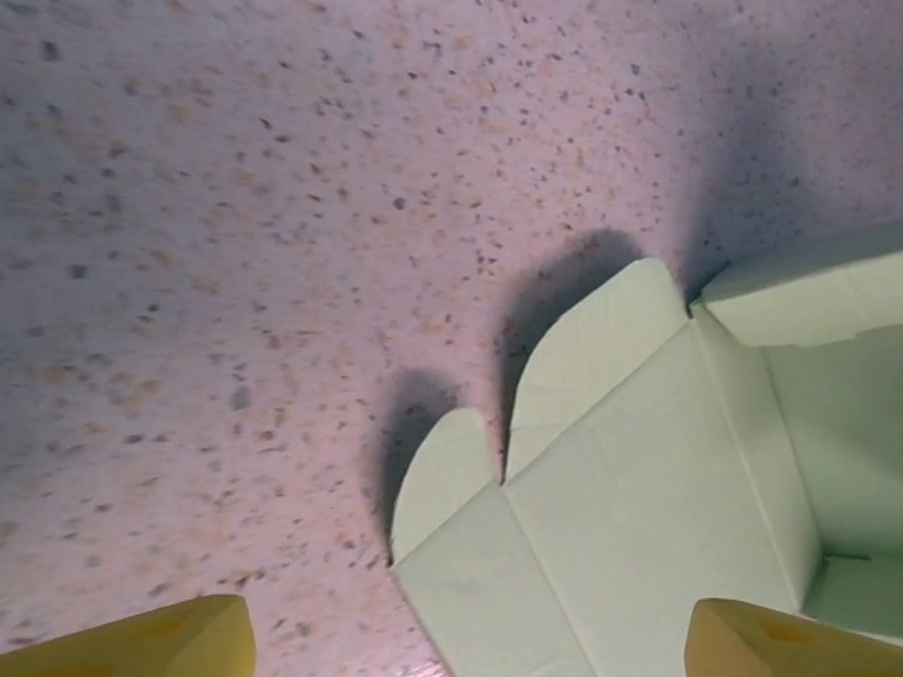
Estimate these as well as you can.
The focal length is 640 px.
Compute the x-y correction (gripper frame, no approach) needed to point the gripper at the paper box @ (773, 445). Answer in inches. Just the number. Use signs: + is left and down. (-4.7, 2.4)
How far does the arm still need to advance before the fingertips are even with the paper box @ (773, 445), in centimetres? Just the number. 15.1
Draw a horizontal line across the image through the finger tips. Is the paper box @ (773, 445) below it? no
